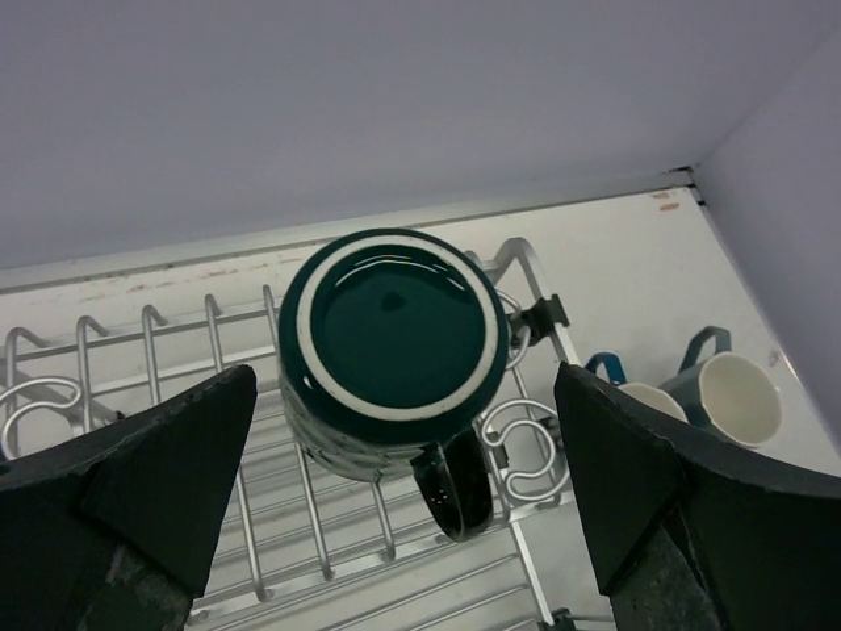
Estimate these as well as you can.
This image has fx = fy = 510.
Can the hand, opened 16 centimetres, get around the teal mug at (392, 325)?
yes
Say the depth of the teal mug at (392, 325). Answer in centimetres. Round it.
18 centimetres
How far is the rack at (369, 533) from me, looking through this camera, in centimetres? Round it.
45 centimetres
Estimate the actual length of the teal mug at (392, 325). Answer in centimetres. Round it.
11 centimetres
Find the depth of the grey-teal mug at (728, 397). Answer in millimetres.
466 millimetres
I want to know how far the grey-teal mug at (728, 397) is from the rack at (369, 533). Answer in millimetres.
347 millimetres
